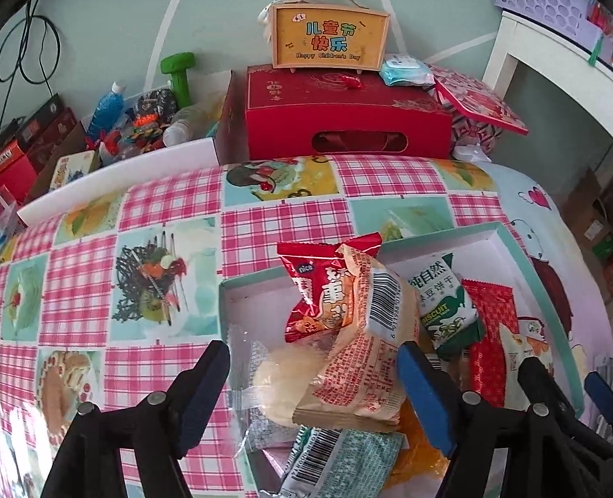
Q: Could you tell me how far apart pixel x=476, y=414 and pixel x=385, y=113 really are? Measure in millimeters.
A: 391 mm
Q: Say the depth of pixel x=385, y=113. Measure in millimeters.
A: 347 mm
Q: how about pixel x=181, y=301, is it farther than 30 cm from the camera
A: no
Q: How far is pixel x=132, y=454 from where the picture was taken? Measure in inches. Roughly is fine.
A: 5 in
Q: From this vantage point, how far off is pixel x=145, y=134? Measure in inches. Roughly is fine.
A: 15 in
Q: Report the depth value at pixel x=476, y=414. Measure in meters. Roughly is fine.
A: 0.06 m
